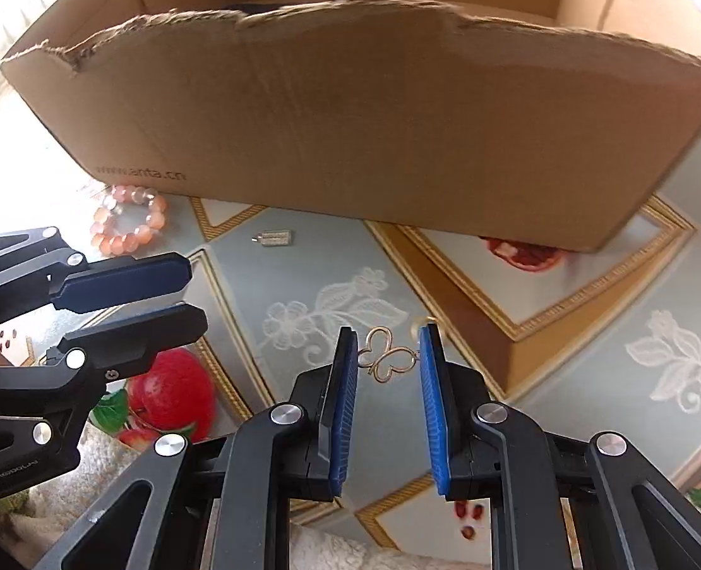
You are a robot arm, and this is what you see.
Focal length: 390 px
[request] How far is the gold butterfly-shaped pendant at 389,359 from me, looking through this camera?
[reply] Roughly 7.7 in.
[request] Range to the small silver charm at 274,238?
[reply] About 9.0 in from the camera.
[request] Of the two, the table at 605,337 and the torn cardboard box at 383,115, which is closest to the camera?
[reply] Looks like the torn cardboard box.
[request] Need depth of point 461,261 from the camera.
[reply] It's roughly 8.1 in from the lens.
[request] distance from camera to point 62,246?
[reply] Around 7.1 in.
